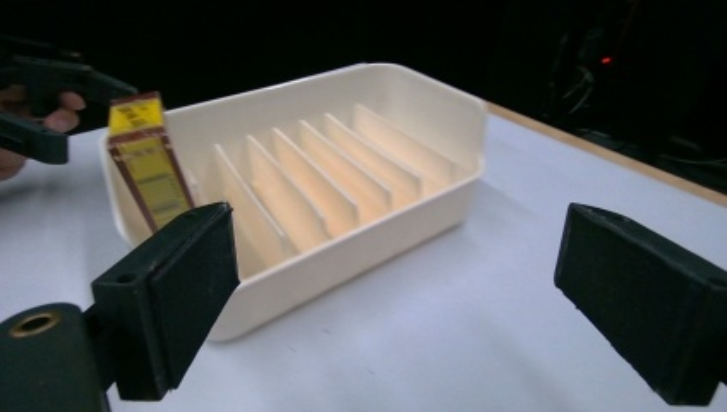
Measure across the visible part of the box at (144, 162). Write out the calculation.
Actual size ≈ 2.3 cm
Opposite edges: (118, 170), (172, 154)
Size in pixels = √((172 − 118)² + (170 − 154)²) = 56 px
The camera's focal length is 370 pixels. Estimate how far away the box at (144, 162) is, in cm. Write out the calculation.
Distance = focal length × actual size / size in pixels = 370 × 2.3 / 56 = 15.2 cm
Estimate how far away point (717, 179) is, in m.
1.37
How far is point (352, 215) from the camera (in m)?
0.22
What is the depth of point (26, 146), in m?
0.25
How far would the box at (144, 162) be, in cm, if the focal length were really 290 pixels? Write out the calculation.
Distance = focal length × actual size / size in pixels = 290 × 2.3 / 56 = 11.9 cm
